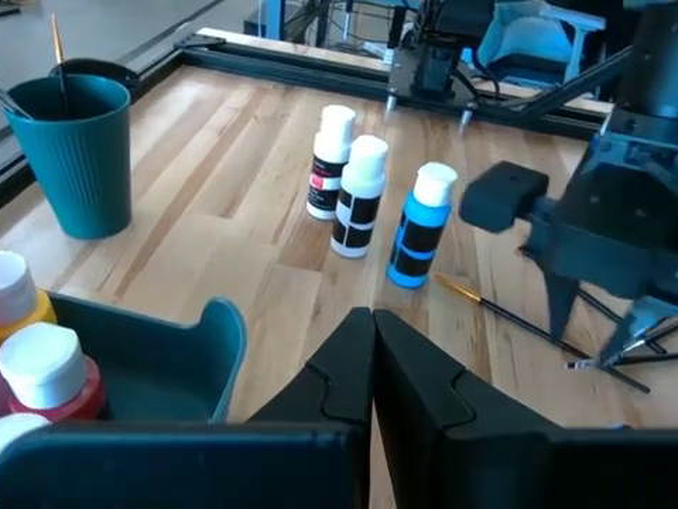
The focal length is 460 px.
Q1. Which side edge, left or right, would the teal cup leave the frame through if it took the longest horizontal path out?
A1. right

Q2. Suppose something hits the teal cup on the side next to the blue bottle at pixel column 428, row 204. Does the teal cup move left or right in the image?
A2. left

